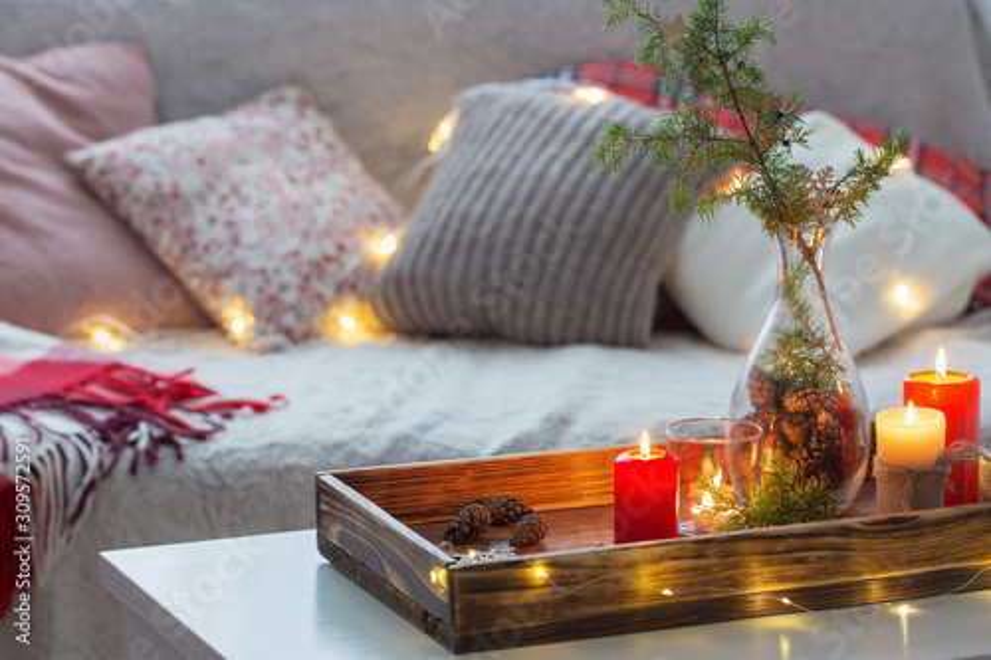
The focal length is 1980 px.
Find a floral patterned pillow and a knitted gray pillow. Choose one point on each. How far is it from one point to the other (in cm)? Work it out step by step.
Floral patterned pillow: pixel (250, 211), depth ~ 274.5 cm
Knitted gray pillow: pixel (532, 230), depth ~ 262.8 cm
Offset in the image plane ~ 38.9 cm
Depth offset = 274.5 - 262.8 = 11.7 cm
Total distance = sqrt(offset in the image plane**2 + depth offset**2) = sqrt(38.9**2 + 11.7**2) = 40.6 cm
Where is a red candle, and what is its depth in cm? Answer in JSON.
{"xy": [956, 419], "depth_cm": 177.3}
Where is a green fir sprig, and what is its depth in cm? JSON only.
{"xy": [771, 500], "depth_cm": 168.4}
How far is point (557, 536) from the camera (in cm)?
176.2
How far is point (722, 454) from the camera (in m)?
1.696
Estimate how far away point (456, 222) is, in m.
2.669
